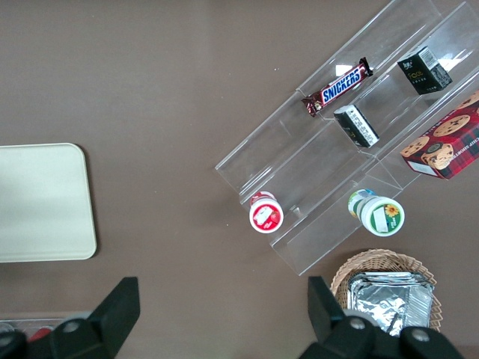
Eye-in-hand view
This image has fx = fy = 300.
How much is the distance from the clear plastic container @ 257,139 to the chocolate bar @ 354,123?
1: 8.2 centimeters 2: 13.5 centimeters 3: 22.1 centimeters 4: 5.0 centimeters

3

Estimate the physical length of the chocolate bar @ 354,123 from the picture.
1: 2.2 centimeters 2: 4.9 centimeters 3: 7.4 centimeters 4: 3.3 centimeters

3

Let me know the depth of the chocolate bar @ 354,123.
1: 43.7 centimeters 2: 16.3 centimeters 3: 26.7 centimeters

1

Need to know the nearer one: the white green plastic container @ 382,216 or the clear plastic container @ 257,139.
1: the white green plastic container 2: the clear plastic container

1

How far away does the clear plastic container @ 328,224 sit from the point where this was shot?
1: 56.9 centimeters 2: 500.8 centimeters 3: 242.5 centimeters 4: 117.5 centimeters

1

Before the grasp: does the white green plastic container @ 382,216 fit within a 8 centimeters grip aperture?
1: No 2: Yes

2

